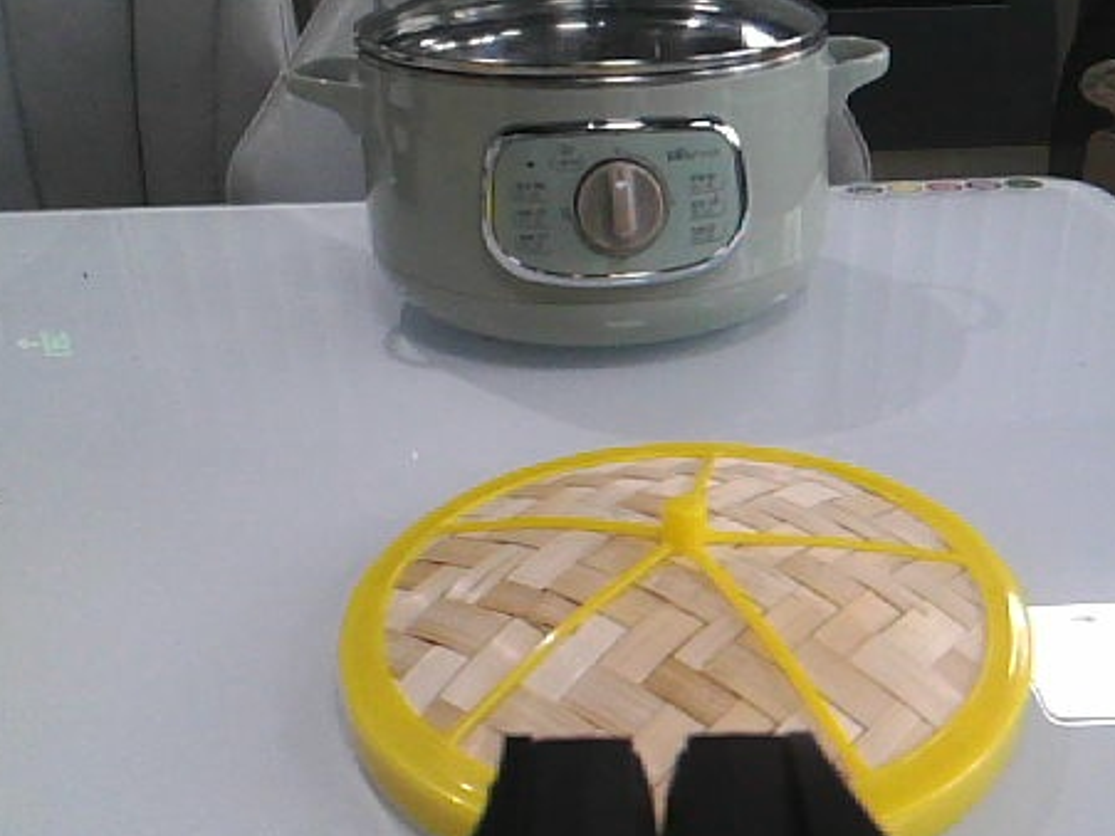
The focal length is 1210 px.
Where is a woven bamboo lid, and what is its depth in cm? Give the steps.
Position in the image: (651, 594)
Edges: (342, 642), (1027, 646)
Apparent span = √((1027 - 342)² + (646 - 642)²) = 685 px
Actual span ≈ 21.1 cm
Depth = focal length × actual span / apparent span = 1210 × 21.1 / 685 = 37.3 cm
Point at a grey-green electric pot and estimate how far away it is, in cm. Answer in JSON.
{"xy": [592, 132], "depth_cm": 53.4}
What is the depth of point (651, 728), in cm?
33.2
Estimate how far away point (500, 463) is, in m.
0.52
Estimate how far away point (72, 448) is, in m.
0.54
